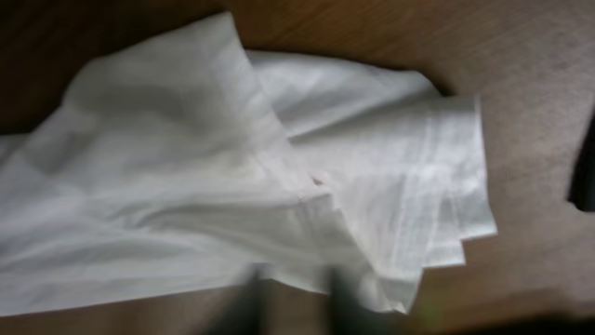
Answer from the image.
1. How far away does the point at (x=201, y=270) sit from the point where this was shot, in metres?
~0.228 metres
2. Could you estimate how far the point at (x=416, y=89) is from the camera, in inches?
~5.9 inches
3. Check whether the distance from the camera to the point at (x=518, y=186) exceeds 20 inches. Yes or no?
no
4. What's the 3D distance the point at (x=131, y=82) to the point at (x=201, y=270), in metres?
~0.141 metres
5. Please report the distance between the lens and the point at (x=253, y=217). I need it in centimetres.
~19.9 centimetres
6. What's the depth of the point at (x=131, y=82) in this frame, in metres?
~0.173 metres
